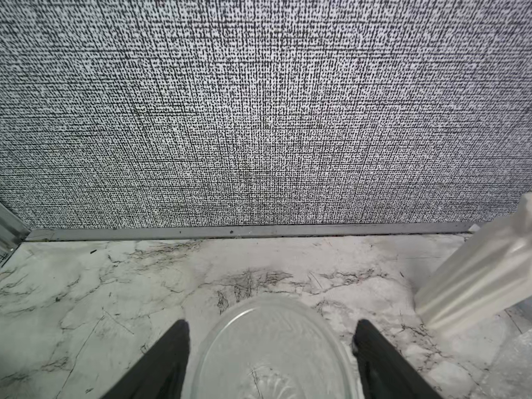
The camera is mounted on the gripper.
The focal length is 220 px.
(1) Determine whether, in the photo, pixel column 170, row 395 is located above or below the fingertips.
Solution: Below
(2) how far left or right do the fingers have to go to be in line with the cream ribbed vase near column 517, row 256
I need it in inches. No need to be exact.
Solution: Right: 8 inches
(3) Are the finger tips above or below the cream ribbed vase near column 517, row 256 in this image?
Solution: Below
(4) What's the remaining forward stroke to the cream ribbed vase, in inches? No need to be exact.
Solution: 3 inches
